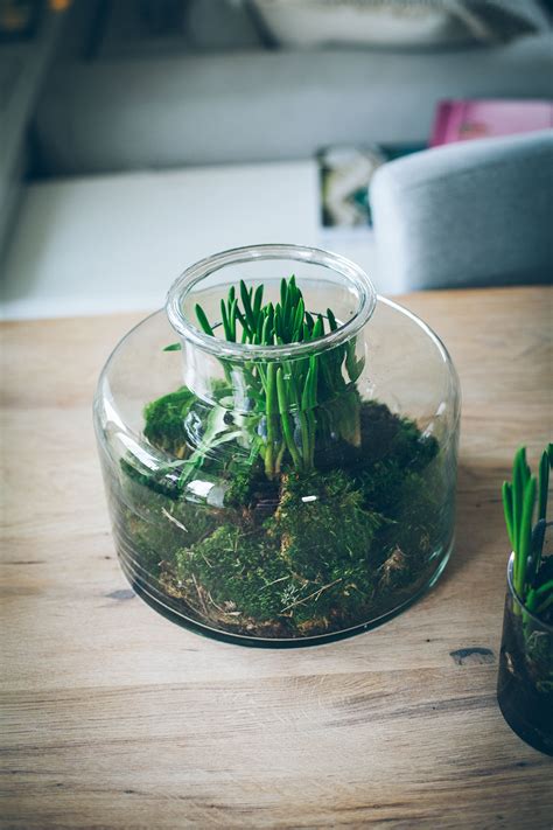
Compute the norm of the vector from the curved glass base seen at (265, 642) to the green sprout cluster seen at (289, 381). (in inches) 7.2 inches
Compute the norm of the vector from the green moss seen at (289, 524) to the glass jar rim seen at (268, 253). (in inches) 7.8 inches
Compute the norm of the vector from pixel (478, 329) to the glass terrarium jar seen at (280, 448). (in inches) 13.0 inches
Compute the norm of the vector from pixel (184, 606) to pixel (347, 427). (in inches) 6.5 inches
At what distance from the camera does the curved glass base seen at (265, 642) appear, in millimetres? 912 millimetres
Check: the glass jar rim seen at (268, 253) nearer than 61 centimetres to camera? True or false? false
